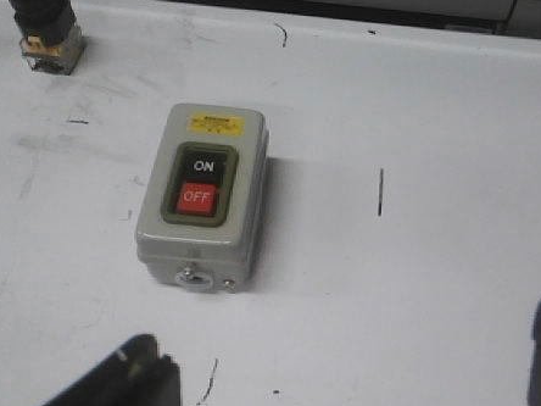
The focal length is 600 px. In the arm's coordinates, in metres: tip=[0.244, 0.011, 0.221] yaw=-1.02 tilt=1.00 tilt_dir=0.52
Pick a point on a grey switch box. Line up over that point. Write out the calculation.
Grey switch box: pixel (198, 226)
Where the gripper would land: below the picture
Offset right in the picture ≈ -0.070 m
Offset up in the picture ≈ 0.134 m
Picture right, in the arm's axes = (cos(yaw), sin(yaw)) = (cos(-1.02), sin(-1.02)) = (0.523, -0.852)
Picture up, in the arm's axes = (-sin(yaw), cos(yaw)) = (0.852, 0.523)
Move = offset right × picture right + offset up × picture up = -0.070 × (0.523, -0.852) + 0.134 × (0.852, 0.523) = (0.078, 0.130) m
New position = tip + move = (0.244, 0.011) + (0.078, 0.130) = (0.322, 0.141) m
Length of the move = √(0.078² + 0.130²) = 0.152 m
Lined up before the move (within 0.02 m)? 0.152 ≥ 0.02, so no
